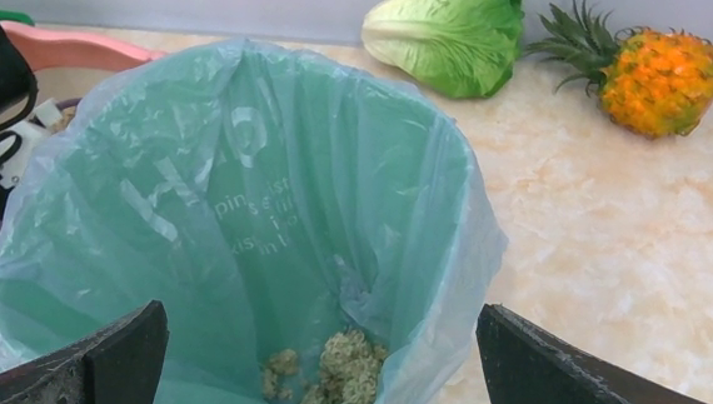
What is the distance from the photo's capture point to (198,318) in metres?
0.35

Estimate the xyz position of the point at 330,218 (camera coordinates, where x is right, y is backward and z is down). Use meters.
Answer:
(-0.019, -0.392, 0.012)

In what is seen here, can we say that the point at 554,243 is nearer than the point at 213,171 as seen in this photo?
No

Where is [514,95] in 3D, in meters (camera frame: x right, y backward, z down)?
(0.181, -0.638, -0.121)

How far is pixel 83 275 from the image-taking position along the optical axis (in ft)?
0.92

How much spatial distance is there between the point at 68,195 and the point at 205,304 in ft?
0.40

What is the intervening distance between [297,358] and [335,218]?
0.14 meters

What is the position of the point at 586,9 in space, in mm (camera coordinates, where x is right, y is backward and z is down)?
(248, -610, -208)

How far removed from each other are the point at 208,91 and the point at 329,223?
128 millimetres

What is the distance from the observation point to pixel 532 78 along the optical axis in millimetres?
651

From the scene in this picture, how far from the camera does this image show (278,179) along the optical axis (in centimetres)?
37.3

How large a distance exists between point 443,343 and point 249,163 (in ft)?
0.62

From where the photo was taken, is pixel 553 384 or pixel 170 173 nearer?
pixel 553 384

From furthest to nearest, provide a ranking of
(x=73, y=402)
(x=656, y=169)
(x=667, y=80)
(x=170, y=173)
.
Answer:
(x=656, y=169) → (x=667, y=80) → (x=170, y=173) → (x=73, y=402)

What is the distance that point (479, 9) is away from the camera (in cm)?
58.7

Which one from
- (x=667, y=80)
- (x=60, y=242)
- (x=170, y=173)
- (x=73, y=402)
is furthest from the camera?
(x=667, y=80)

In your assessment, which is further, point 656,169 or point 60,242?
point 656,169

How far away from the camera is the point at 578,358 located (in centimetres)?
10.2

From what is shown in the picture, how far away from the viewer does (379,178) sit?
0.33 m

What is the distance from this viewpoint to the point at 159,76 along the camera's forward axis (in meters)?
0.31

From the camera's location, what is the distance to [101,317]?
288mm

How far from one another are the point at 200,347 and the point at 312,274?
0.367 ft

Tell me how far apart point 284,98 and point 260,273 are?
14.3 cm
